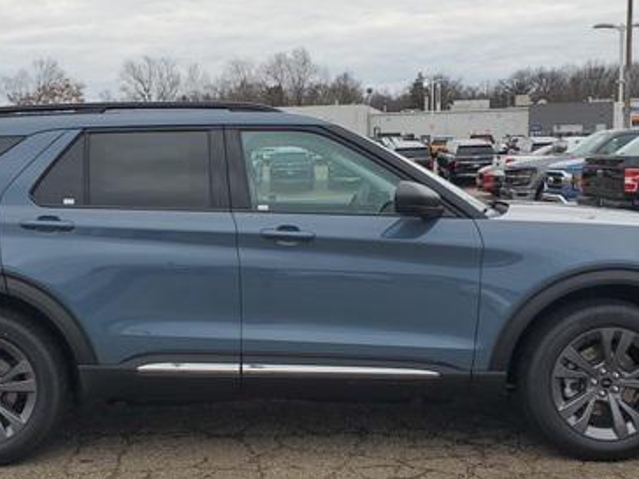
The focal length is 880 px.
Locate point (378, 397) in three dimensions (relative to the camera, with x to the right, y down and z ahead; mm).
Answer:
(286, 775, 4308)

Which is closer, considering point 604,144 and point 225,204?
point 225,204

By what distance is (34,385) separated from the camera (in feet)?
13.9

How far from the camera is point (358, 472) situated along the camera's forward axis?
14.1ft

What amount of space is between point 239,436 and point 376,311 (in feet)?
3.83

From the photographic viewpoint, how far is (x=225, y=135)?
4465mm

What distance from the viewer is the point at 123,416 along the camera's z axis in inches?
203

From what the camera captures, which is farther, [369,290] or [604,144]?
[604,144]

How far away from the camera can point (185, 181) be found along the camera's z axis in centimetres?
440

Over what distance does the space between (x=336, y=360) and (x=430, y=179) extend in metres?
1.04

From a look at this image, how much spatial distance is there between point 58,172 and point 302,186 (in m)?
1.24

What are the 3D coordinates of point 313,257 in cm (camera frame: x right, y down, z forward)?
(-3, 9, 426)

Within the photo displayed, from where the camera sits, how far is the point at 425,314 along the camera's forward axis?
14.1 feet

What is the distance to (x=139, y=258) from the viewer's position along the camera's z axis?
4.23 metres

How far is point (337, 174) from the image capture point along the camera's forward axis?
444 centimetres

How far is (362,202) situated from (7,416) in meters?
2.07

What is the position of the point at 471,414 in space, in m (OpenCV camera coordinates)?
(0.89, 1.04, 5.22)

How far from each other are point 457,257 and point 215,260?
1180 millimetres

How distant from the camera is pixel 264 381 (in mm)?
4260

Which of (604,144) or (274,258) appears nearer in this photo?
(274,258)

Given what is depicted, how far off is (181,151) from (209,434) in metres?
1.60
